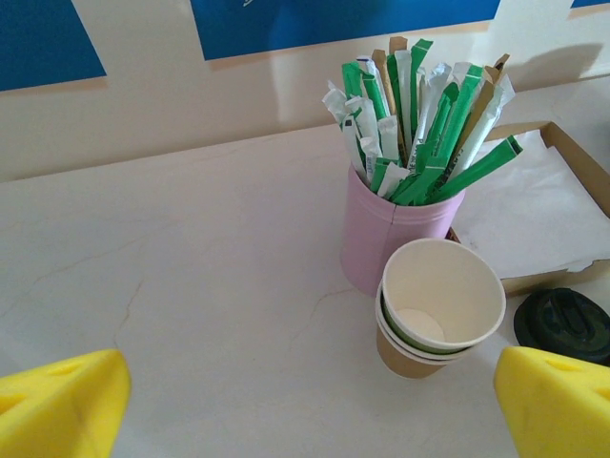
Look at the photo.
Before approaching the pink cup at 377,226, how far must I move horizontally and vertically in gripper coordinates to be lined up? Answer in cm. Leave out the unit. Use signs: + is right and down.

[5.9, 6.6]

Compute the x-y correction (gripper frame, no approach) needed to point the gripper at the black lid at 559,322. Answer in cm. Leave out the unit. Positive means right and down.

[24.3, 16.5]

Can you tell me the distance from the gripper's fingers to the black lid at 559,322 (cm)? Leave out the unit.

36.5

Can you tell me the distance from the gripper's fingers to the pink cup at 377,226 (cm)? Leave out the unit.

24.0

